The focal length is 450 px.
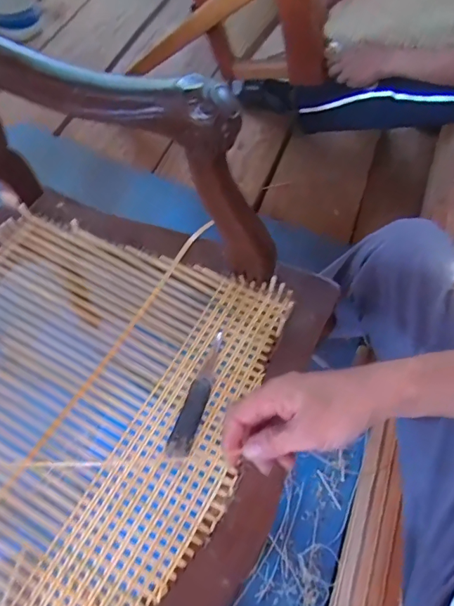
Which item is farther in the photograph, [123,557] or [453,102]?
[453,102]

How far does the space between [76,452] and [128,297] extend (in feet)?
0.65

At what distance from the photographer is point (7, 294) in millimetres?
578

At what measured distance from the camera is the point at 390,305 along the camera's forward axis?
1.743ft

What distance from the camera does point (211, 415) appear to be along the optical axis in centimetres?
52.0

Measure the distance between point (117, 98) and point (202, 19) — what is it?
69.0 cm

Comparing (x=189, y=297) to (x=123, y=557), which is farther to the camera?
(x=189, y=297)

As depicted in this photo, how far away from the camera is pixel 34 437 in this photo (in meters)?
0.50

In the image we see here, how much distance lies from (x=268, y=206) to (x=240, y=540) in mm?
933

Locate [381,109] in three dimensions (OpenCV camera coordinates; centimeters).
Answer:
(37.3, -46.6, 107.5)

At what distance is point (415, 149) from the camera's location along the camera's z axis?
128.2 cm

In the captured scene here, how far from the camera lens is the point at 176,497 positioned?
0.48 m

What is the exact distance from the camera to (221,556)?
0.45 m

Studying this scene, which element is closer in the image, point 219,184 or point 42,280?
point 219,184

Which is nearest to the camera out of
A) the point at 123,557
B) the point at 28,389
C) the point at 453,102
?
the point at 123,557

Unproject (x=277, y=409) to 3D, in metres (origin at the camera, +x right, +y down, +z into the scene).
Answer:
(0.043, 0.092, 0.386)

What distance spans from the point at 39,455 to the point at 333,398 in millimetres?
331

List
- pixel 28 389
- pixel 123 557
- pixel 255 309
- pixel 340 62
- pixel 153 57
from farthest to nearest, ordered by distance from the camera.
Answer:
pixel 153 57 > pixel 340 62 > pixel 255 309 > pixel 28 389 > pixel 123 557

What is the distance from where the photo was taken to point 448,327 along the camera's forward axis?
1.692 feet

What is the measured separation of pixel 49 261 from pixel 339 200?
882 millimetres

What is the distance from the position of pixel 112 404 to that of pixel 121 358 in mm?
57

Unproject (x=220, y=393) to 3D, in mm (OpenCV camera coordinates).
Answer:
(-8, 107, 531)

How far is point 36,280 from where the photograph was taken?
589mm
